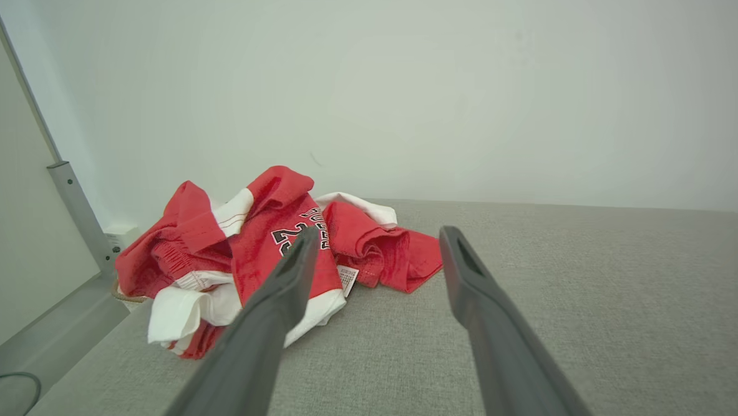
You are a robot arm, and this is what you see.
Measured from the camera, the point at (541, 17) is 47 centimetres away.
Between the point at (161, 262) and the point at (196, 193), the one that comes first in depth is the point at (161, 262).
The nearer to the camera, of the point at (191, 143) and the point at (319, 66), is the point at (319, 66).
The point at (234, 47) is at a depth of 57 centimetres.
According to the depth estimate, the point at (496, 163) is 57 centimetres from the camera.
